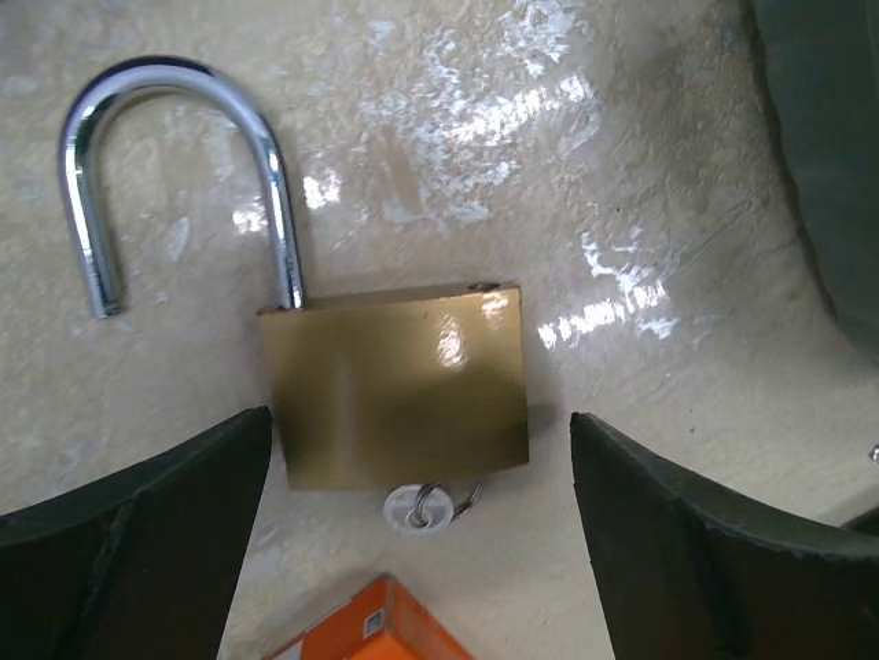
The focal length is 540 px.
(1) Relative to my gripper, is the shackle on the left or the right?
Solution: Confirmed: left.
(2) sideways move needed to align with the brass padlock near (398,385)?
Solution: 0.4 cm to the left to line up with the brass padlock near (398,385).
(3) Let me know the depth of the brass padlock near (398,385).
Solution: I'd say 13.8 cm.
